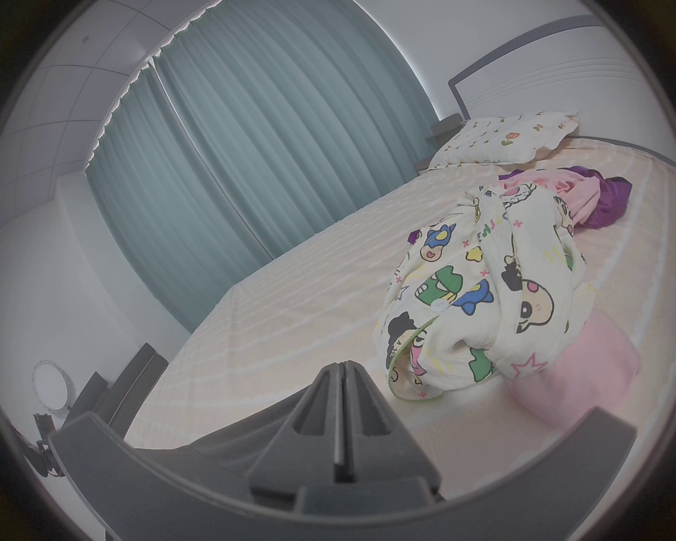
From the lens, the spot at pixel (281, 229) is about 1.363 metres away.
From the lens, the spot at pixel (244, 352) is about 0.373 metres away.
As far as I can tell, the spot at pixel (209, 171) is 1.149 metres from the camera.
The direct distance between the spot at pixel (281, 229) and the spot at pixel (209, 171) works out to 0.773 metres.
